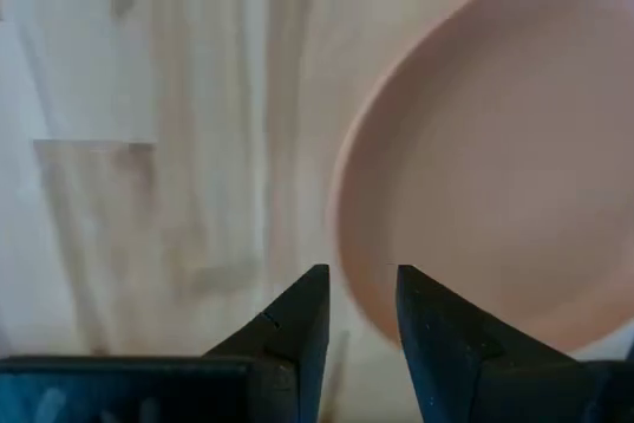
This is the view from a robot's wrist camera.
[request] What does the arm have to do, in the gripper's frame, to bring its fingertips to the beige plate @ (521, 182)? Round it. Don't use digits.
[reply] right eight centimetres, up one centimetre, forward eight centimetres
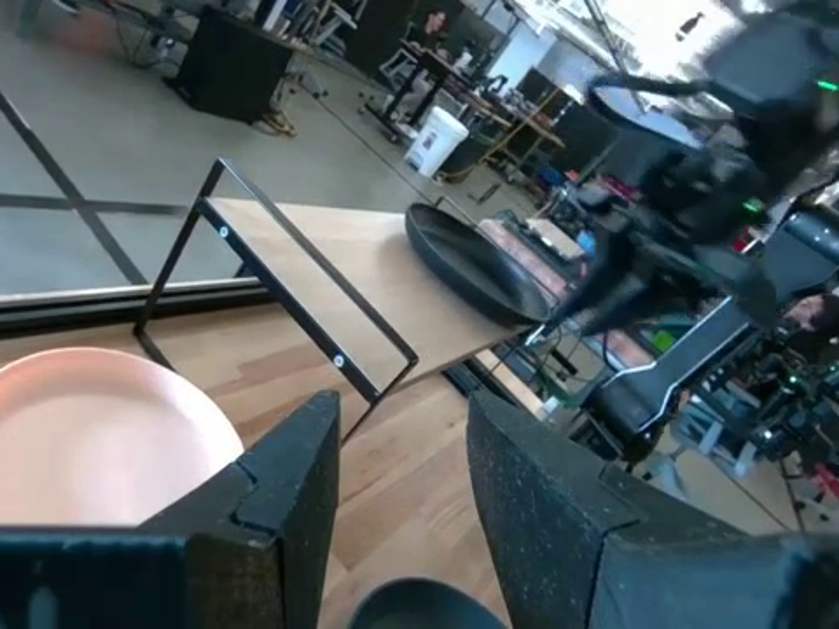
[request] What does the arm have to do, in the gripper's frame, to bring its fingertips to the beige plate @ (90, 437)? Round it. Don't use digits.
[reply] left twenty centimetres, down fifteen centimetres, forward twenty-four centimetres
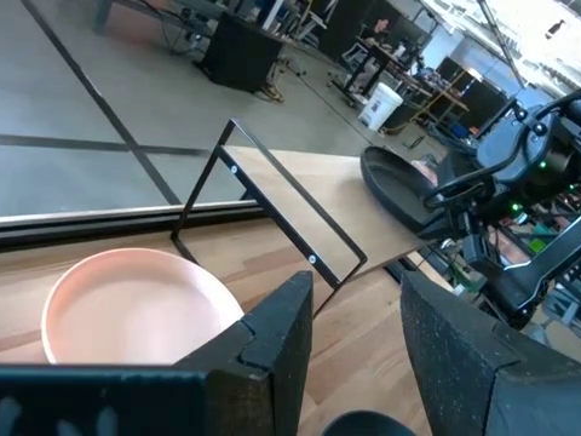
[request] What does the arm have to do, in the gripper's frame, to bring its fingertips to the beige plate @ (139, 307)? Round it. Don't use digits.
[reply] left twenty centimetres, down sixteen centimetres, forward twenty-four centimetres
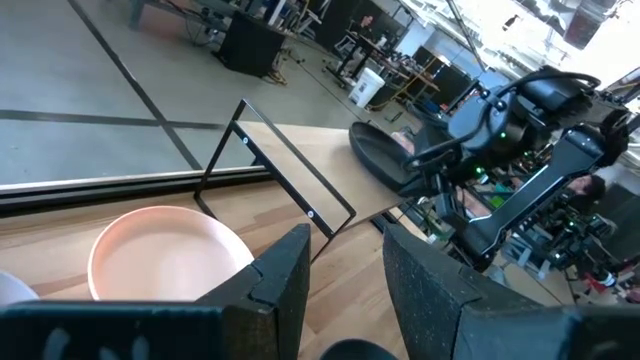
[request] What does the arm have to do, in the gripper's frame, to bring its fingertips to the beige plate @ (167, 253)? Round it. Don't use digits.
[reply] left twenty centimetres, down sixteen centimetres, forward twenty-four centimetres
